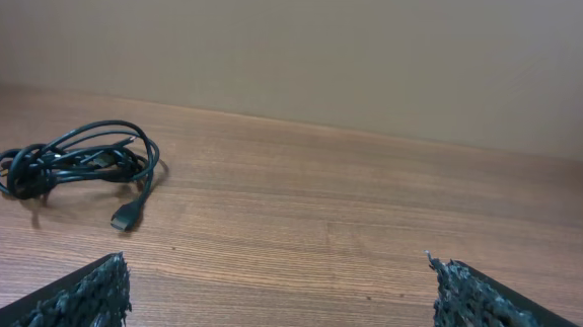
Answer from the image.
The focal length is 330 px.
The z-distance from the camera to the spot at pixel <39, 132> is 45.6 centimeters.
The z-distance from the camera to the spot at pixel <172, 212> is 36.1 centimeters.
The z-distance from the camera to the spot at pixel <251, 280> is 30.1 centimeters.
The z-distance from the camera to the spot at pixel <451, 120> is 64.3 centimeters.
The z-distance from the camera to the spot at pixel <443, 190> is 49.1 centimeters.
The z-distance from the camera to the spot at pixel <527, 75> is 59.8 centimeters.
